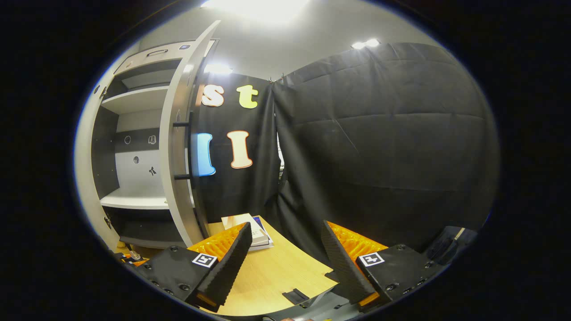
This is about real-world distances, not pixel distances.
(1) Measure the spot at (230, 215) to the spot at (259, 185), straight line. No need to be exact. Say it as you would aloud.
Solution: thirty-seven centimetres
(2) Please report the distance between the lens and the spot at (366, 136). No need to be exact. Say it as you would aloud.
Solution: sixty-two centimetres
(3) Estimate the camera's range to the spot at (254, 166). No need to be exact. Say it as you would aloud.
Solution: one hundred ten centimetres
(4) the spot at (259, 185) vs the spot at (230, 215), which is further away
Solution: the spot at (259, 185)
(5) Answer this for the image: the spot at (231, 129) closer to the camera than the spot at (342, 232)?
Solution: nope
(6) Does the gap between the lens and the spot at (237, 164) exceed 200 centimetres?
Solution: nope
